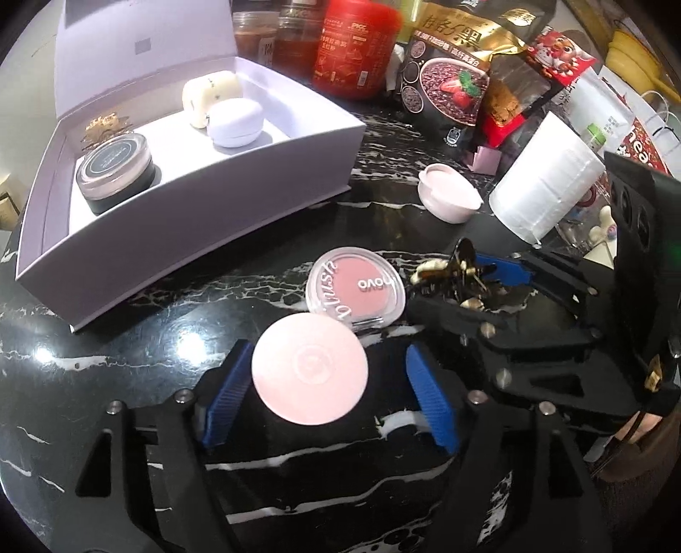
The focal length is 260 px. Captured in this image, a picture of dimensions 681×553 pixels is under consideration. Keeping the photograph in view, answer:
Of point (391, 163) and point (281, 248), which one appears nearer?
point (281, 248)

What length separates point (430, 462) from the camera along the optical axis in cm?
10.6

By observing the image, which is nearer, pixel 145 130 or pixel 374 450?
pixel 374 450

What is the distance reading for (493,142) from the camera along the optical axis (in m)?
0.236

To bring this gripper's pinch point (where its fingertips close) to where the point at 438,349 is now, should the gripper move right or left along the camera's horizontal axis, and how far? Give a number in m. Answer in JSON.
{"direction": "right", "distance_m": 0.064}

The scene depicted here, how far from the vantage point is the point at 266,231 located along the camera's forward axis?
16.2cm

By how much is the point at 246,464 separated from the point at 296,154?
0.161m

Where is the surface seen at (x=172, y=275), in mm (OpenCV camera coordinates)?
(-93, 1, 132)

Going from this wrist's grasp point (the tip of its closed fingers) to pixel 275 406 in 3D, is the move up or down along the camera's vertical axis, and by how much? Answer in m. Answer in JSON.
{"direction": "down", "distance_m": 0.018}

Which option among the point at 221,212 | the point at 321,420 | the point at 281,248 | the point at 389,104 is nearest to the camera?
the point at 321,420

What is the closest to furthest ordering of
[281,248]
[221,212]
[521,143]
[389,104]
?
[221,212]
[281,248]
[521,143]
[389,104]

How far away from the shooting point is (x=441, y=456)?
108 millimetres

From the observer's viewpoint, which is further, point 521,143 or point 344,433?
point 521,143

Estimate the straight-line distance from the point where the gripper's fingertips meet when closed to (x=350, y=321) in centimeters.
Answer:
1.4

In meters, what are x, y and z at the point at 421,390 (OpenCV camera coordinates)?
(0.038, 0.050, 0.099)

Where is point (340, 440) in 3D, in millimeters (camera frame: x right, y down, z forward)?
(4, 81, 108)

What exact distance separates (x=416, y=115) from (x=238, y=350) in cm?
33.3

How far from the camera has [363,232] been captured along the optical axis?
0.178 m

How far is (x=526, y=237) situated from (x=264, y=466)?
298 mm

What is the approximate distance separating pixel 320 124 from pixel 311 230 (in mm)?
88

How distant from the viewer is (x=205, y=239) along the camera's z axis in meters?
0.136

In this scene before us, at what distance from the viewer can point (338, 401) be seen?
0.096 metres

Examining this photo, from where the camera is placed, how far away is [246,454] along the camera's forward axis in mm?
95

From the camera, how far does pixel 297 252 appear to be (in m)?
0.158

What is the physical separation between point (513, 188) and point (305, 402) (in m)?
0.259

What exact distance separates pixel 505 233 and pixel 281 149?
0.228m

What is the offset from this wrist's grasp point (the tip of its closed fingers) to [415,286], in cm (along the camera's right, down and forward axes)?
(5.1, -2.6, 2.3)
